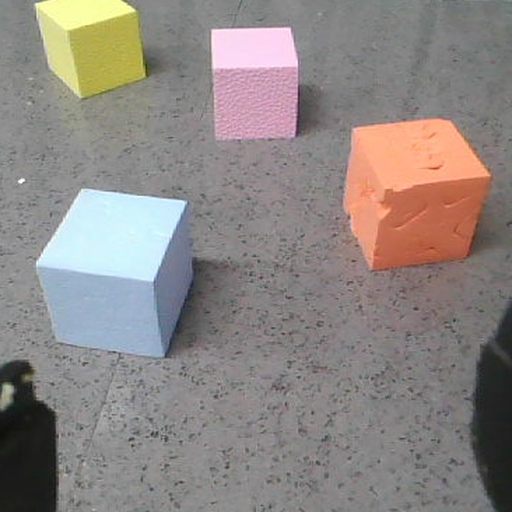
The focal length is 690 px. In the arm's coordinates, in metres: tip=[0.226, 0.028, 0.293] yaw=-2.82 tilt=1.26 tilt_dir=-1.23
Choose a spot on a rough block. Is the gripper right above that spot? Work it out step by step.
Rough block: at (253, 60)
Going straight down, the gripper lands: below the picture
Error right in the picture: about -0.004 m
Error up in the picture: about 0.373 m
Picture right, in the arm's axes = (cos(yaw), sin(yaw)) = (cos(-2.82), sin(-2.82)) = (-0.949, -0.316)
Picture up, in the arm's axes = (-sin(yaw), cos(yaw)) = (0.316, -0.949)
Move = error right * picture right + error up * picture up = -0.004 * (-0.949, -0.316) + 0.373 * (0.316, -0.949) = (0.122, -0.353) m
New position = tip + move = (0.226, 0.028) + (0.122, -0.353) = (0.348, -0.325) m
Distance to move = sqrt(0.122^2 + (-0.353)^2) = 0.373 m
Lined up (within 0.02 m)? 0.373 >= 0.02, so no
